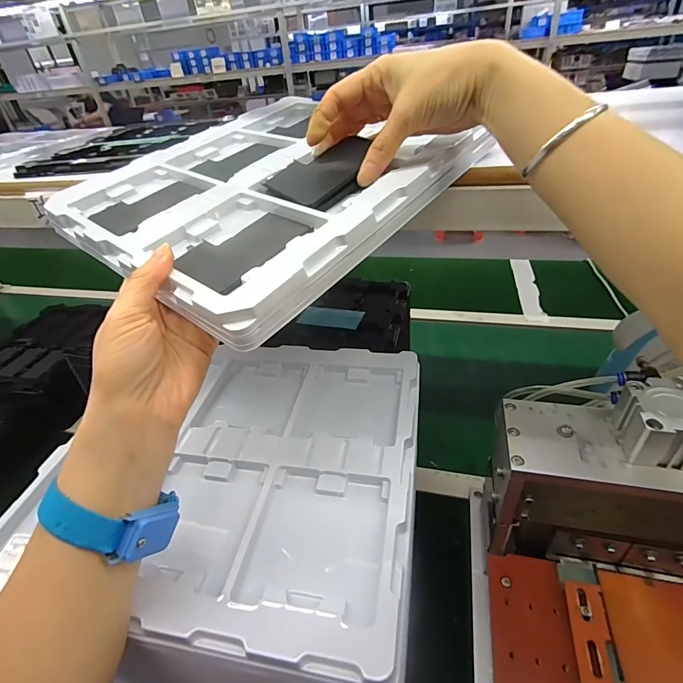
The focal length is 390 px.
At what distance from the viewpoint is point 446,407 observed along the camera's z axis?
2.284 ft

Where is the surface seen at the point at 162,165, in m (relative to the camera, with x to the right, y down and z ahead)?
(-0.176, -0.172, 0.387)

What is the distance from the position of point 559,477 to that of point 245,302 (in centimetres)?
27.9

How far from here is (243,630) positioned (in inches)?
9.41

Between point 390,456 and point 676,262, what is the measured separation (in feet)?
0.735

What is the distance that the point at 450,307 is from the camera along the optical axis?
94.4 cm

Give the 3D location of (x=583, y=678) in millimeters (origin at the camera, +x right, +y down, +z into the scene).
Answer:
(188, 262, 307)

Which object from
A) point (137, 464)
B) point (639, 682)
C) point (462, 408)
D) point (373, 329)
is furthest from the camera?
point (462, 408)

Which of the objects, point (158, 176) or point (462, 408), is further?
point (462, 408)

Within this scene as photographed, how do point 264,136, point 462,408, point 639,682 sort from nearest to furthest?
point 639,682 < point 264,136 < point 462,408

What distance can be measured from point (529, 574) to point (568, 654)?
0.201 ft

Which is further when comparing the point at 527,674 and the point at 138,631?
the point at 527,674

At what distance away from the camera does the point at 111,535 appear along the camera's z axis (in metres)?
0.218

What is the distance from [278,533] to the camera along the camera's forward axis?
29.2 centimetres

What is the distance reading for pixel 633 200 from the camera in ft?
0.709

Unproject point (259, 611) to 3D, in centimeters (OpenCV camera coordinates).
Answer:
(-5.1, 16.9, 24.7)

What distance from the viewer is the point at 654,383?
0.315 m

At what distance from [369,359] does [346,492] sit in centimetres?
15.5

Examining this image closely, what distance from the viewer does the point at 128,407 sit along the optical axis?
8.68 inches

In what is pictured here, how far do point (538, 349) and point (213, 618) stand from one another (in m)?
0.736

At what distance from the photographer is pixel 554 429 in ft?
1.117

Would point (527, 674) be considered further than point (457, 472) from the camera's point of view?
No

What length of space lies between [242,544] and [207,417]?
0.436 feet
